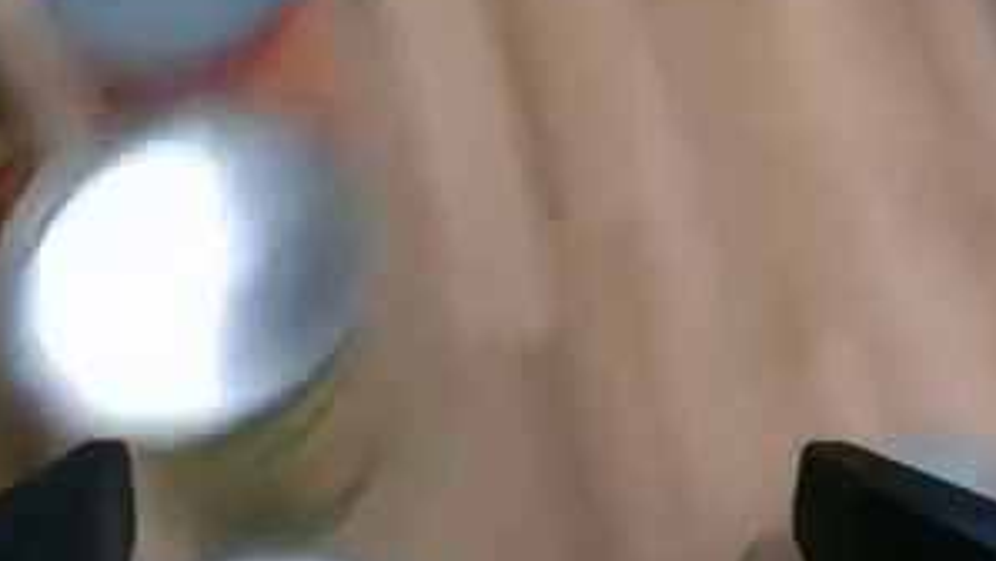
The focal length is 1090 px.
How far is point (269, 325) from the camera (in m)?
0.196
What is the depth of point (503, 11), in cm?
51.9
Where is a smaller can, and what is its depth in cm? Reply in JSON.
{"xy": [182, 252], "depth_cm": 20.3}
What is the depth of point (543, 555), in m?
0.413
